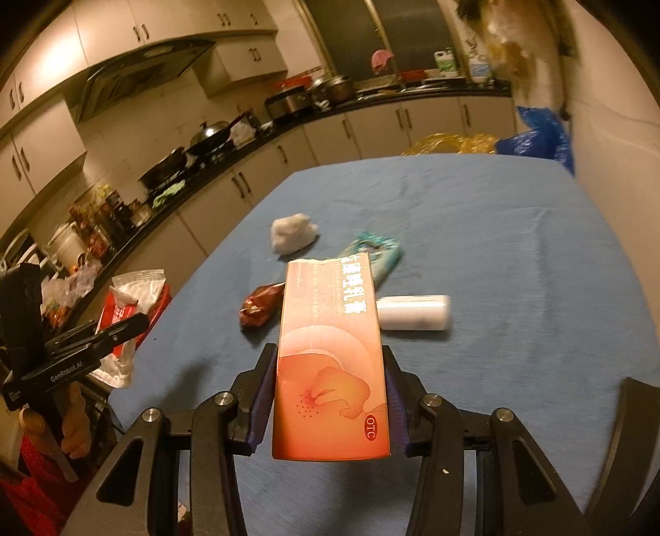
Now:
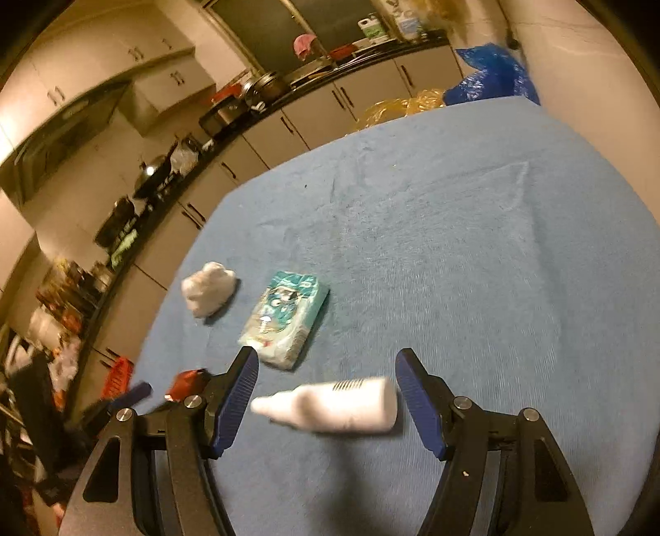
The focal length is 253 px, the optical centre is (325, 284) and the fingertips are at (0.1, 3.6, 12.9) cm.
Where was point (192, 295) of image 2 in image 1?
[283, 232]
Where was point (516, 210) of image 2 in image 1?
[530, 234]
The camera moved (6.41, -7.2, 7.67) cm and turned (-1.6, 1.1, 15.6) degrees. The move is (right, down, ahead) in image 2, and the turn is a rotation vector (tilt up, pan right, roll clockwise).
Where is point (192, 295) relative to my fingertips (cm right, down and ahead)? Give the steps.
Same point in image 1: (283, 232)
Lens distortion: too large to triangulate
Depth by eye ≈ 24.9 cm
Right of the camera ≈ -14.5 cm
Down from the camera ≈ 1.2 cm
Offset = (right, down, depth) - fingertips = (-14.5, 1.2, 24.9) - (0.1, 3.6, 12.9) = (-14.6, -2.4, 12.0) cm
If I closed now, would that point be between the fingertips? no
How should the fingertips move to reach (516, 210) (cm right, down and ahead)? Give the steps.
Same point in image 1: (530, 234)
Lens distortion: too large to triangulate
Depth by eye ≈ 15.7 cm
Right of the camera ≈ 15.7 cm
Down from the camera ≈ -6.1 cm
Offset = (right, down, depth) - fingertips = (15.7, -6.1, 15.7) - (0.1, 3.6, 12.9) = (15.6, -9.7, 2.8) cm
If I closed now, would that point be between the fingertips? no
